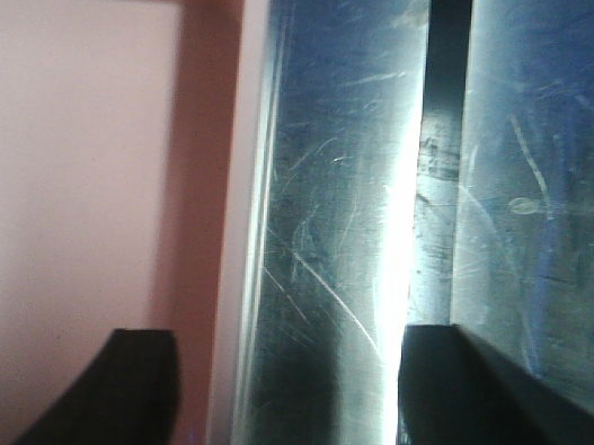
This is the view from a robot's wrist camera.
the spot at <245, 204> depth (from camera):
19 cm
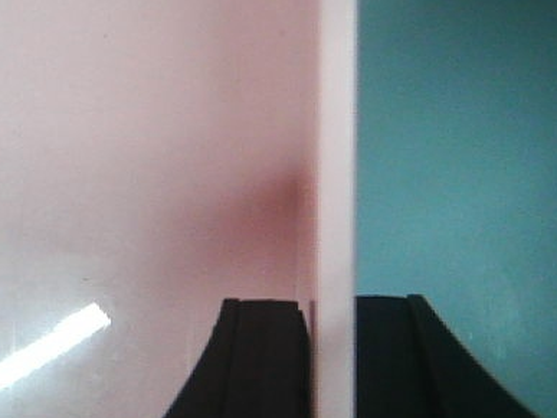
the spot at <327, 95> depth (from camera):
12 cm
